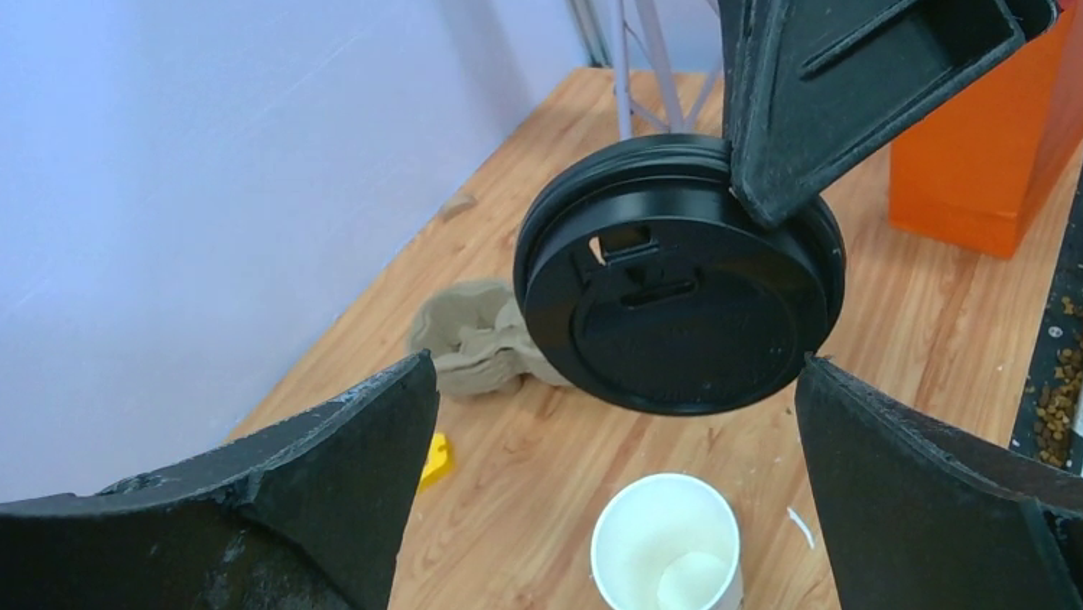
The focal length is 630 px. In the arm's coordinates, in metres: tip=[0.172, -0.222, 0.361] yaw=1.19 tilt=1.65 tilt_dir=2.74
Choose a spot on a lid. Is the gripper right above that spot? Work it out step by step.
Lid: pixel (677, 289)
Where the gripper would land: below the picture
Offset right in the picture ≈ 0.017 m
Offset up in the picture ≈ 0.017 m
Picture right, in the arm's axes = (cos(yaw), sin(yaw)) = (cos(1.19), sin(1.19)) = (0.372, 0.928)
Picture up, in the arm's axes = (-sin(yaw), cos(yaw)) = (-0.928, 0.372)
Move = offset right × picture right + offset up × picture up = 0.017 × (0.372, 0.928) + 0.017 × (-0.928, 0.372) = (-0.009, 0.022) m
Target = tip + move = (0.172, -0.222) + (-0.009, 0.022) = (0.163, -0.200) m
Length of the move = √((-0.009)² + 0.022²) = 0.024 m
Lined up (within 0.02 m)? 0.024 ≥ 0.02, so no
